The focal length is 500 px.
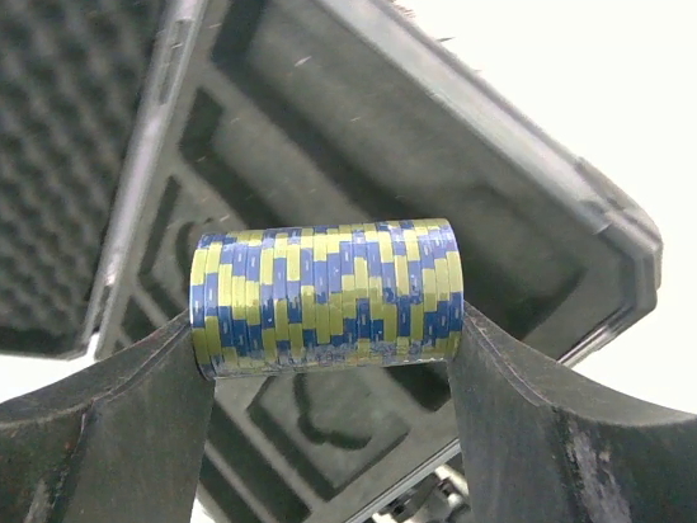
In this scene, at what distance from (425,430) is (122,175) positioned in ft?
0.818

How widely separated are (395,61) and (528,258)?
84 mm

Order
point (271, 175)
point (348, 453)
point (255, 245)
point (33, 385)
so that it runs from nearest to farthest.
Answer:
1. point (255, 245)
2. point (271, 175)
3. point (348, 453)
4. point (33, 385)

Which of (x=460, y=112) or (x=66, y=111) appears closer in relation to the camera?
(x=460, y=112)

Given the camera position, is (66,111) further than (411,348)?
Yes

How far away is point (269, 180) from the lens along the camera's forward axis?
23.7 cm

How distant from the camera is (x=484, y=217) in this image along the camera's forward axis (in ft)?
0.606

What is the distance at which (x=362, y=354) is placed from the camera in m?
0.124

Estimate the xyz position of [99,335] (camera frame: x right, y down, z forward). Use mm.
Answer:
(-175, 52, 353)

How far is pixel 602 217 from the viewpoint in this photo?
148mm

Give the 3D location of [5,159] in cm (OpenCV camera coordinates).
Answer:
(-18.4, -5.5, 26.6)

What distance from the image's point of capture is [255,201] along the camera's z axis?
23.8 cm

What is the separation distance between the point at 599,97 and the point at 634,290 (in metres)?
0.078

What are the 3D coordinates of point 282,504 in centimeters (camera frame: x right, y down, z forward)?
(-4.1, 15.0, 31.1)

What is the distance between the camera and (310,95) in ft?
0.684

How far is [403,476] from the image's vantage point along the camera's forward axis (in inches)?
8.97

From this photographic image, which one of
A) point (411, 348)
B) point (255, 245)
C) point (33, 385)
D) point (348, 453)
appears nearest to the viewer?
point (411, 348)

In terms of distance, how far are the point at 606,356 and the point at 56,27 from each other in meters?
0.284

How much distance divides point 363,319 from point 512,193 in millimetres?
74

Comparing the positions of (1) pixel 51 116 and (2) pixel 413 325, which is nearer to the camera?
(2) pixel 413 325

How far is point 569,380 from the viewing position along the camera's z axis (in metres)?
0.085

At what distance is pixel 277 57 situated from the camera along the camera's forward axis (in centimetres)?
21.1

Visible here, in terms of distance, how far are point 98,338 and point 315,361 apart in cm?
29.2
